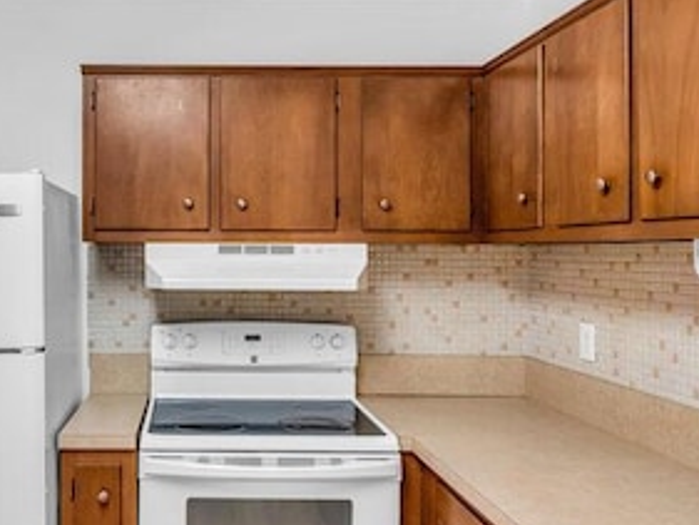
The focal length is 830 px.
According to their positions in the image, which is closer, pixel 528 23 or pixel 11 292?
pixel 11 292

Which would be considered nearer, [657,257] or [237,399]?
[657,257]

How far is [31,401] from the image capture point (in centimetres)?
210

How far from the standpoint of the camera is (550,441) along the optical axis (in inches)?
98.2

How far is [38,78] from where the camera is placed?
2916 millimetres

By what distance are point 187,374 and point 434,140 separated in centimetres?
116

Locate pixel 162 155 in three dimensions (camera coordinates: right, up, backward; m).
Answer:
(-0.62, 0.36, -2.69)

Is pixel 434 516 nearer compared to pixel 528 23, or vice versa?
pixel 434 516

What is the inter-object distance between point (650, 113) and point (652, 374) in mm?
901

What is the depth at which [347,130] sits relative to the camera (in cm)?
281

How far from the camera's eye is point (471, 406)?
3.01 meters

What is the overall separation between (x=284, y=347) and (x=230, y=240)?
0.46 metres

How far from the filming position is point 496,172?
8.97 ft

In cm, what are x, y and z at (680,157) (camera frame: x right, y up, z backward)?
(61, 20, -174)

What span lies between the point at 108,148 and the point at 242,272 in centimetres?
61

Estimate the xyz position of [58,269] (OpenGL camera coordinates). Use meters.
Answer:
(-0.88, -0.02, -2.40)

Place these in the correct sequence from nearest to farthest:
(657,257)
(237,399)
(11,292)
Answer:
1. (11,292)
2. (657,257)
3. (237,399)

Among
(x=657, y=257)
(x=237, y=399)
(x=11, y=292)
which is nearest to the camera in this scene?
(x=11, y=292)

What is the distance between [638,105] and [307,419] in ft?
4.52

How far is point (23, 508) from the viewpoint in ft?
6.88

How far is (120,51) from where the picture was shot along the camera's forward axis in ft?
9.69

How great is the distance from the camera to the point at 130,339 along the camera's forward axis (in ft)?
9.74

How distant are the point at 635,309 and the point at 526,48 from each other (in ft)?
2.63
